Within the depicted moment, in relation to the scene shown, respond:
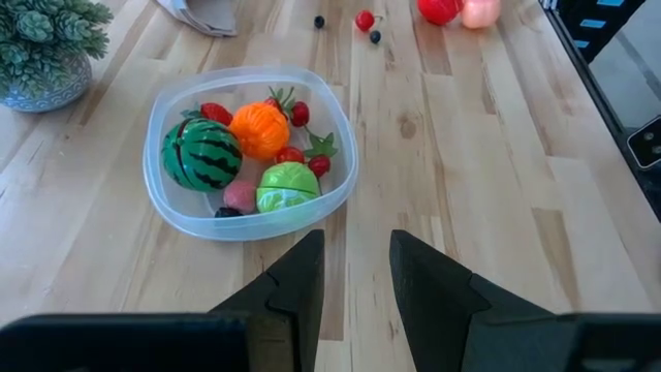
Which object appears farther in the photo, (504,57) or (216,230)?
(504,57)

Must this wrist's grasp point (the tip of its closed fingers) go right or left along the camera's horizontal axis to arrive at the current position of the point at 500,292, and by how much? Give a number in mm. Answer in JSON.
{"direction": "right", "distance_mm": 23}

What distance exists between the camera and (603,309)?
27.6 centimetres

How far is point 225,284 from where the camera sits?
0.852 ft

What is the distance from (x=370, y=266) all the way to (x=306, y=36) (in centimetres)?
31.6

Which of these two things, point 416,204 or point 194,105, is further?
point 194,105

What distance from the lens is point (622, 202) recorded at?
339mm

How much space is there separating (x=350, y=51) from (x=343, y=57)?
0.058 feet

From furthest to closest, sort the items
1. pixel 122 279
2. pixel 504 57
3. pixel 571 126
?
pixel 504 57 → pixel 571 126 → pixel 122 279

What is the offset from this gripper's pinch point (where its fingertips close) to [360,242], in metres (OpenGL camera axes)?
(0.014, -0.027, -0.179)

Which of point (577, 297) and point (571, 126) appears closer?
point (577, 297)

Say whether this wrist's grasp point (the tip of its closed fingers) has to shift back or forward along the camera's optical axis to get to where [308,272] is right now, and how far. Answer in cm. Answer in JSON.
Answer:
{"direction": "back", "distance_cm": 3.5}

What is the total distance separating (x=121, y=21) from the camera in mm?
420

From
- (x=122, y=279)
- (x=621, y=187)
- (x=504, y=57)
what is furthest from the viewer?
(x=504, y=57)

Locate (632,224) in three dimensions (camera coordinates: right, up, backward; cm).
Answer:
(29.4, -3.5, -32.5)

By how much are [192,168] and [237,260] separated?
82 millimetres

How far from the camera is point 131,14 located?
42.9cm

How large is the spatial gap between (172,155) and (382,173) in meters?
0.188

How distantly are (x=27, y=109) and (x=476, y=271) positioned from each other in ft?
1.438

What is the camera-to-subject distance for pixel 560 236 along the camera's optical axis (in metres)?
0.310

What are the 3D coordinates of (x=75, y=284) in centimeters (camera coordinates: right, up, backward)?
(-19.4, -7.2, -24.9)

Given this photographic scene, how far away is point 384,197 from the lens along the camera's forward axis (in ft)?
1.033

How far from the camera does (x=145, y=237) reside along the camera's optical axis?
0.898 ft

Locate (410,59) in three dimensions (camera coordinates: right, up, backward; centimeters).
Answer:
(10.0, 16.8, -43.2)

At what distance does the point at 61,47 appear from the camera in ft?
0.935

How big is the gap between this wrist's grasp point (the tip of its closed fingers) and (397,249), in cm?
1.5

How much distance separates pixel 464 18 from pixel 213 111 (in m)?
0.384
